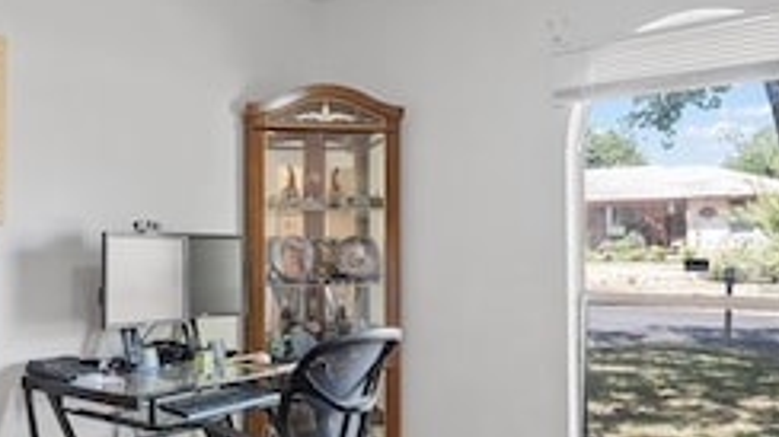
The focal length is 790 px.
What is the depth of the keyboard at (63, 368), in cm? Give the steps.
Opposite edges: (25, 368), (100, 368)
Actual span: about 26.6 cm
Apparent span = 100 - 25 = 75 px
Depth = focal length * actual span / apparent span = 790 * 26.6 / 75 = 280.2 cm
